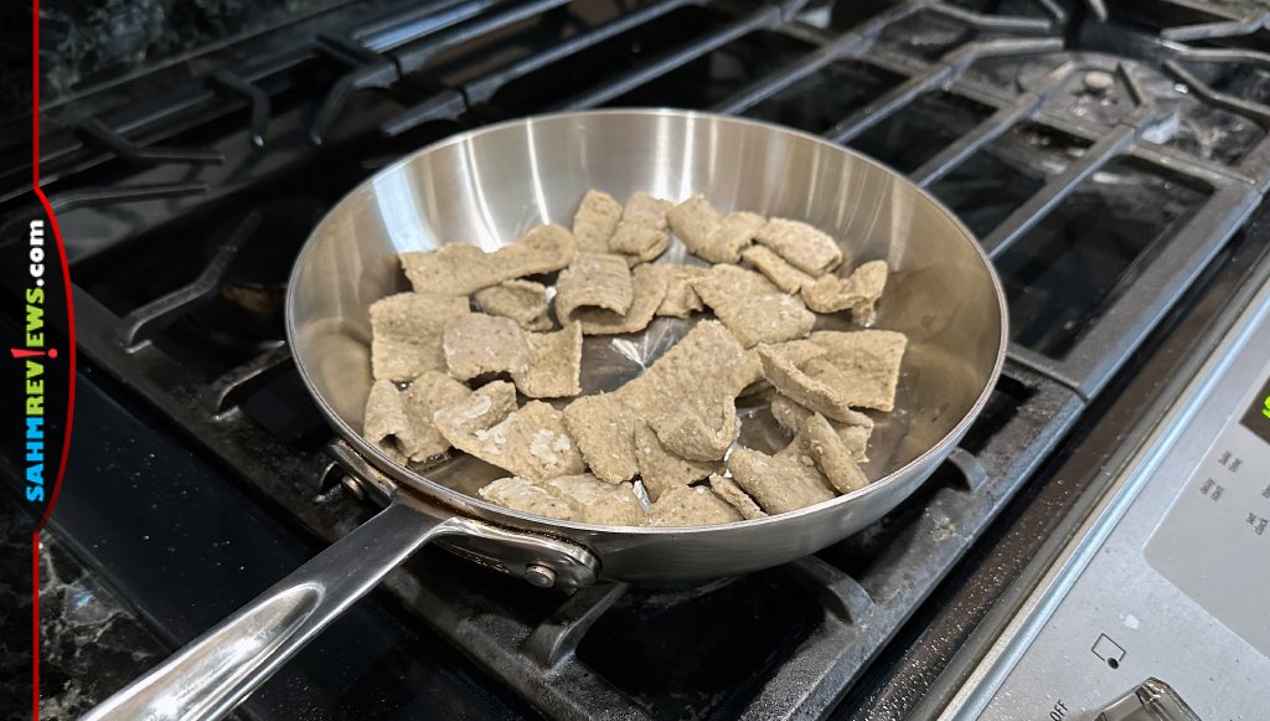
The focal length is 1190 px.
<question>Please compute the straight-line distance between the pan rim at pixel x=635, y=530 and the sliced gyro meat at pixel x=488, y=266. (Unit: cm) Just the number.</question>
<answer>23.1</answer>
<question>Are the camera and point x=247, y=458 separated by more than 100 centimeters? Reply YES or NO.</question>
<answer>NO</answer>
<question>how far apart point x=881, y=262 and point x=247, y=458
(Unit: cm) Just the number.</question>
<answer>30.1</answer>
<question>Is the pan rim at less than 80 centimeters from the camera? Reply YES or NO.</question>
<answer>YES</answer>
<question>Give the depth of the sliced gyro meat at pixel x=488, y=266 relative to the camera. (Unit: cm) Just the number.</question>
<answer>57.9</answer>
